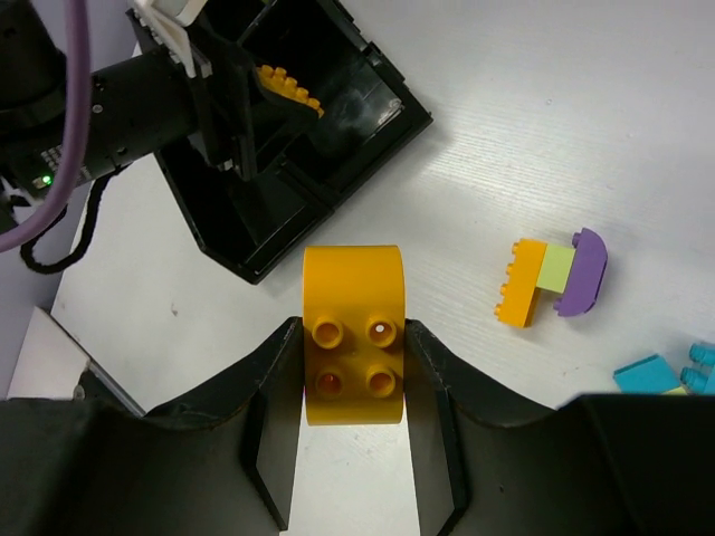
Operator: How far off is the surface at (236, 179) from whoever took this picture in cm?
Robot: about 51.4 cm
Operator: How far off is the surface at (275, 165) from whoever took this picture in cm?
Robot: about 38.8 cm
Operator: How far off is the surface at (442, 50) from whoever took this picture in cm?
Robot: about 40.1 cm
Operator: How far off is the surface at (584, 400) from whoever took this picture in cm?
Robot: about 3.6 cm
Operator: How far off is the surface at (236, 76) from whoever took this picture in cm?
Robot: about 26.1 cm
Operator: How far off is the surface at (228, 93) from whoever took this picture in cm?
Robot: about 27.7 cm
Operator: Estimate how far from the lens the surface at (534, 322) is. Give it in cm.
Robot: about 33.8 cm
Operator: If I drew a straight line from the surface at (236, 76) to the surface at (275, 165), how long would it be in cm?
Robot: about 12.9 cm
